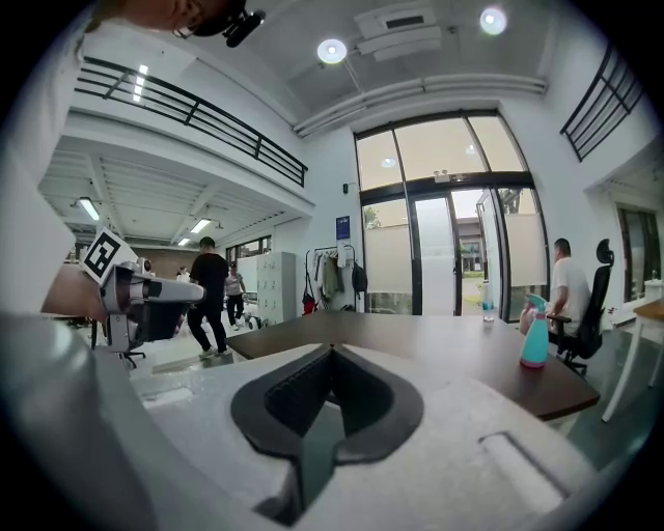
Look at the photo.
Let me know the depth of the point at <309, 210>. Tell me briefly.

That's 3.14 metres.

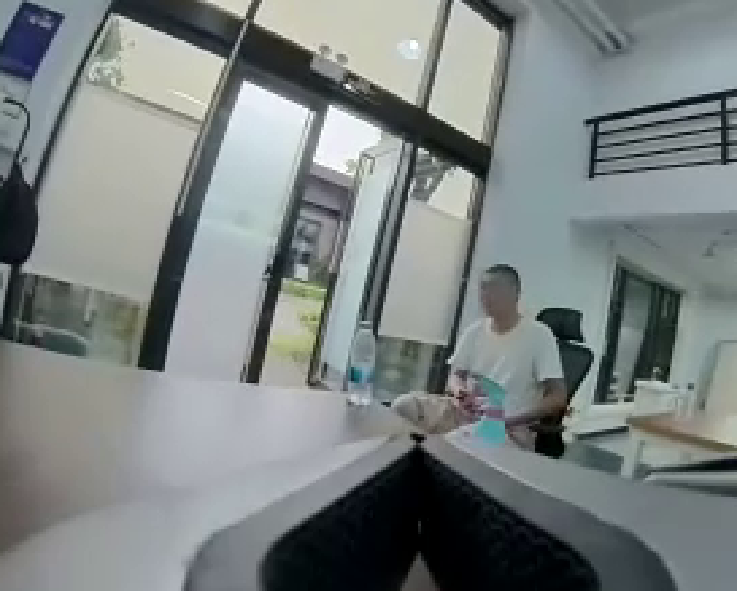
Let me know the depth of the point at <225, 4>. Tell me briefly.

That's 2.44 metres.

